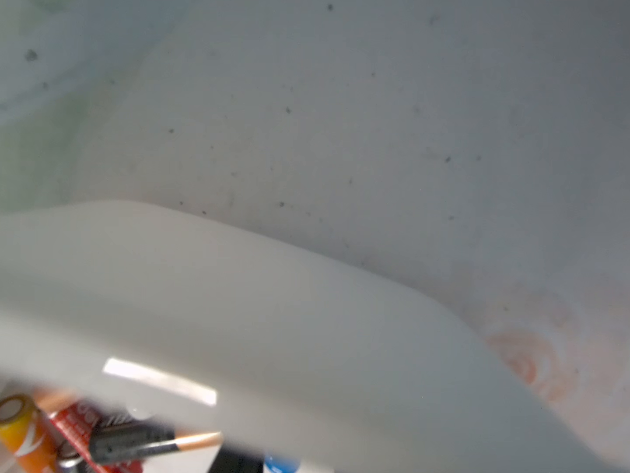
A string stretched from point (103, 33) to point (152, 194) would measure 40 mm.
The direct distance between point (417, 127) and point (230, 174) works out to 50 mm.
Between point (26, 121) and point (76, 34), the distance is 29 mm.
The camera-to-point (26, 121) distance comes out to 76 mm.
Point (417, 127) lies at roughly 77 mm from the camera.
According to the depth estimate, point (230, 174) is 80 mm from the camera.
